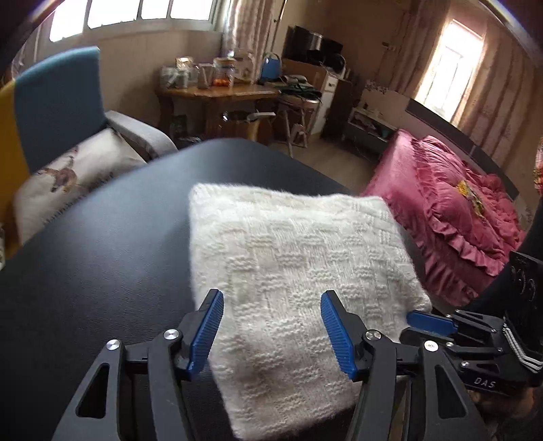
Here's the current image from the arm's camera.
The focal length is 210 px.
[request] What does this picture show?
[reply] A robot gripper's dark fingers are over a white cloth on a dark table, in a room with a pink-covered seat or bed, a patterned cushion and a cluttered wooden table in the background.
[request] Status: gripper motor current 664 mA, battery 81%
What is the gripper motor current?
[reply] 664 mA
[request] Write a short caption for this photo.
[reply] White cloth on a dark table
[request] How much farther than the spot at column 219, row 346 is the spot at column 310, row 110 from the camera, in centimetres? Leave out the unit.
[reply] 119.8
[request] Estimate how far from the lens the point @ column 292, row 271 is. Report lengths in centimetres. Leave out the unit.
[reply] 17.9
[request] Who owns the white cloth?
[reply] The photo doesn't show who owns it, so I can't tell.
